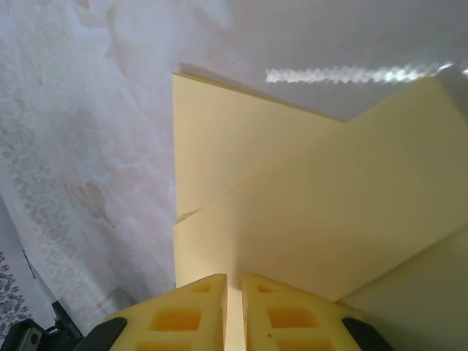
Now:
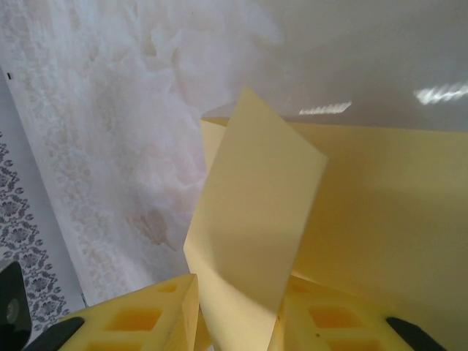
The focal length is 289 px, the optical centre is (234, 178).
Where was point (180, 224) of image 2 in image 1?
[118, 202]
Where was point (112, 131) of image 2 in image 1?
[45, 88]
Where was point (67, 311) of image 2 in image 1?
[6, 267]
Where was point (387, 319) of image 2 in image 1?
on the gripper
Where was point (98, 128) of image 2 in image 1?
[28, 80]
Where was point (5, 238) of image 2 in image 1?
out of view
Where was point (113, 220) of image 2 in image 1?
[50, 184]
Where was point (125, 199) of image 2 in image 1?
[61, 164]
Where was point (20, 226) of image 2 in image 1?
out of view
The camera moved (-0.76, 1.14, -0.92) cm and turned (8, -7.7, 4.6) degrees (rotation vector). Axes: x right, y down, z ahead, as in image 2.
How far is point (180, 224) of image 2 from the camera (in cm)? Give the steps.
Same point in image 1: (118, 202)
Lens distortion: small
Without the rotation = (118, 202) rotated by (-8, 7.7, -4.6) degrees = (163, 249)
Shift in y = 249 - 224 = 25 px
Pixels from centre = 249 - 178 = 71 px
Depth = (focal length · move down - pixels from centre · move ahead) / shift = (289 · 1.14 - 71 · (-0.92)) / 25 = (329.46 - (-65.32)) / 25 = 394.78 / 25 = 15.8 cm
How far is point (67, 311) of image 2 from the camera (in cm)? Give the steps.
Same point in image 1: (6, 267)
Lens distortion: small
Without the rotation = (6, 267) rotated by (-8, 7.7, -4.6) degrees = (62, 319)
Shift in y = 319 - 311 = 8 px, too small to triangulate
Estimated depth ≈ 60.5 cm
